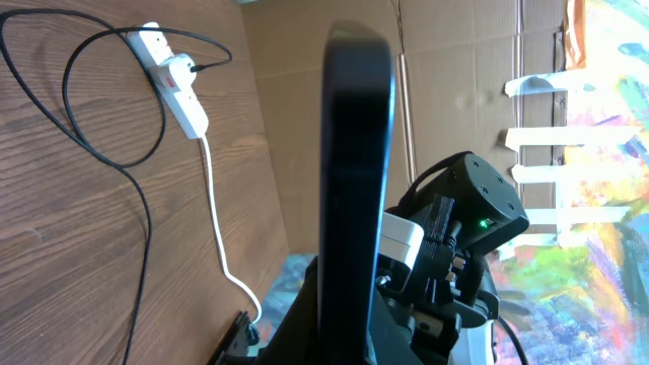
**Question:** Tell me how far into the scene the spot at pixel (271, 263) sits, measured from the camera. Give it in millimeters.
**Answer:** 987

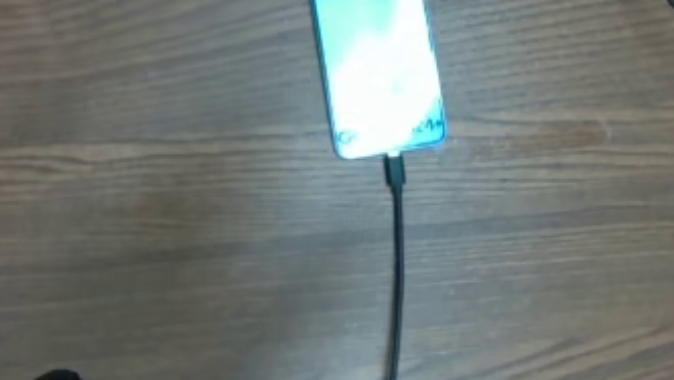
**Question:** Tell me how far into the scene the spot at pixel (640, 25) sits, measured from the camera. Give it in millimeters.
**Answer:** 460

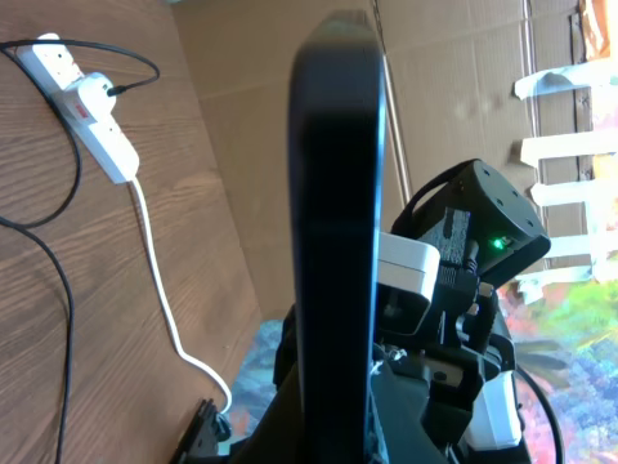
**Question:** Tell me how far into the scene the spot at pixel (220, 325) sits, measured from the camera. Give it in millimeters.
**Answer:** 892

